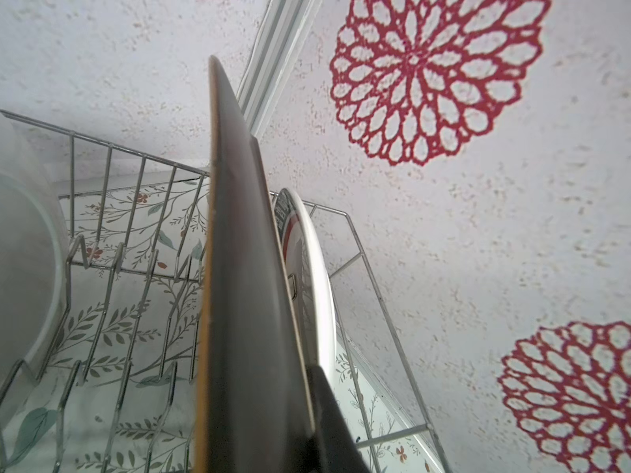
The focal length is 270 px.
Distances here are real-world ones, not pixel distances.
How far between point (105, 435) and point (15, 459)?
4.8 centimetres

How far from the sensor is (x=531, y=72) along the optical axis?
25.2 centimetres

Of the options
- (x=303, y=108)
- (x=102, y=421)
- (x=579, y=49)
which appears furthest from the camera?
(x=303, y=108)

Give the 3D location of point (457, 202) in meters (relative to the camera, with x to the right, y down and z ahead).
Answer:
(0.154, -0.036, 0.311)

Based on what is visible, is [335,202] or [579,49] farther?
[335,202]

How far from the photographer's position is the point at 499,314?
317mm

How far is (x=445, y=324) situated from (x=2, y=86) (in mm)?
522

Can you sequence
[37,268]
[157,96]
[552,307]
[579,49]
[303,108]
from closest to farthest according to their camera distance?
[37,268], [579,49], [552,307], [157,96], [303,108]

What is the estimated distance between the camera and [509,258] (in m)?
0.298

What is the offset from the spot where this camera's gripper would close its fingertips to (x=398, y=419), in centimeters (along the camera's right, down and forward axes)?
(10.9, 16.0, 24.4)

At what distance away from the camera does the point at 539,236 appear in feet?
0.919

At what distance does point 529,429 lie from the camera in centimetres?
33.0

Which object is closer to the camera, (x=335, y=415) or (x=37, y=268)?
(x=335, y=415)

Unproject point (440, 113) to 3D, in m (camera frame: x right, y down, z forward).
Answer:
(0.132, -0.124, 0.297)

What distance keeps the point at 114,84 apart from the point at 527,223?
0.457 metres

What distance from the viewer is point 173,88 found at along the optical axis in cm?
32.4

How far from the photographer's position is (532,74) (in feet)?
0.826

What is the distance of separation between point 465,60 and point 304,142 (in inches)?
8.22

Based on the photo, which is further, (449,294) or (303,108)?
(303,108)

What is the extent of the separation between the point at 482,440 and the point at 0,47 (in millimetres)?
636

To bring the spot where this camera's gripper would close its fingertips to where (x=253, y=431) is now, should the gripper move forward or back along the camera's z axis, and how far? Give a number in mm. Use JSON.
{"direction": "back", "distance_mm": 35}

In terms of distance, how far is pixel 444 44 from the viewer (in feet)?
0.918

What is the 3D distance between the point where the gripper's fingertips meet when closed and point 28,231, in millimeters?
178

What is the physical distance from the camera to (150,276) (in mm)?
268

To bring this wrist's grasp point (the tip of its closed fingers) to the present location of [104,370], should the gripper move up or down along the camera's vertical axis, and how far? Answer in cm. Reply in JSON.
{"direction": "down", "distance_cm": 5.5}

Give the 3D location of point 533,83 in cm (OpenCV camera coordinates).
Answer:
(19.0, -12.7, 25.4)

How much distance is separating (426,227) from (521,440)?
9.97 inches
